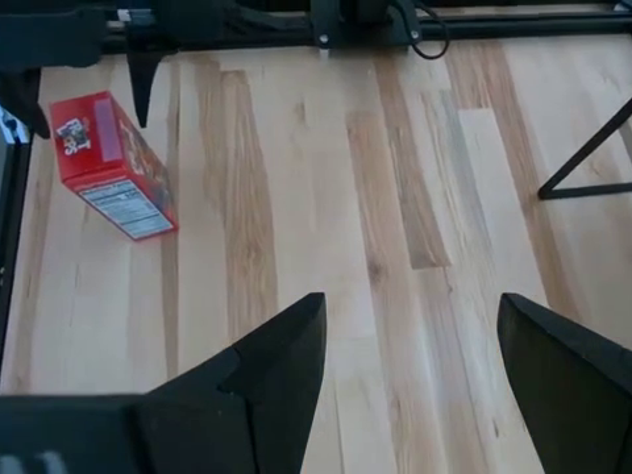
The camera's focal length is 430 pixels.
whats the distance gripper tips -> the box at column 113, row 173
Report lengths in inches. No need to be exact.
11

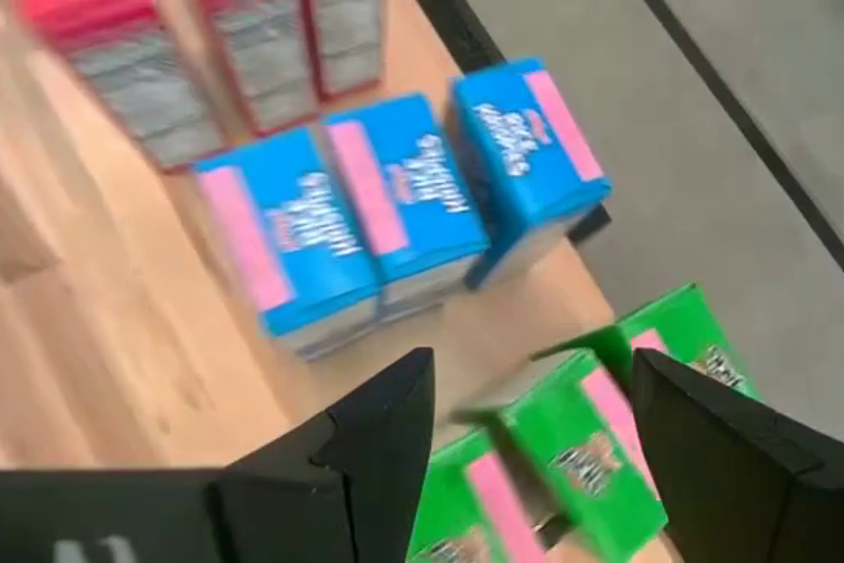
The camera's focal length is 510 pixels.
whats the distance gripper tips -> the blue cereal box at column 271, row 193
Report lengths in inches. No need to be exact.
5

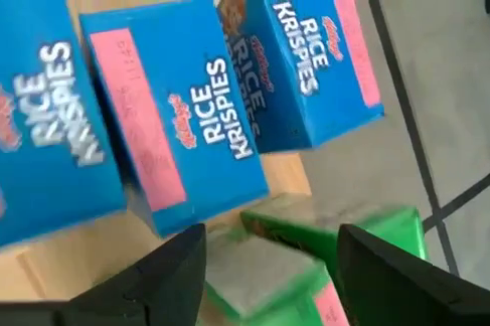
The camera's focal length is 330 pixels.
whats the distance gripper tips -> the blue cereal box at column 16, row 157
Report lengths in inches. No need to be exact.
3

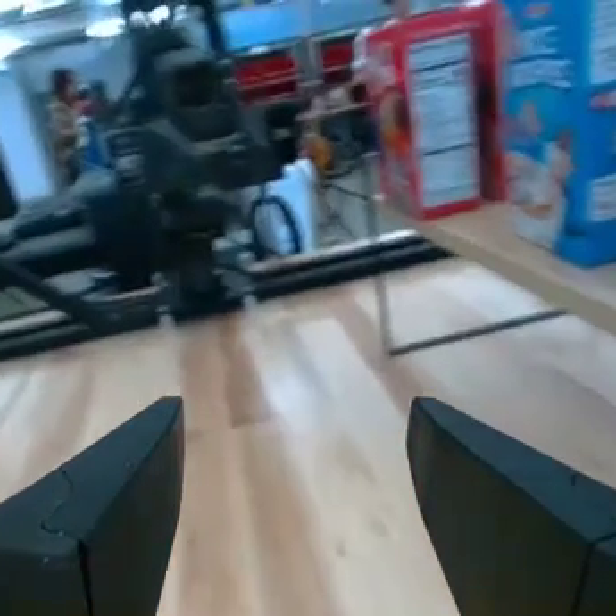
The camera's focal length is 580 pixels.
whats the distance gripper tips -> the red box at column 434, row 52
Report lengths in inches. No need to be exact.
12

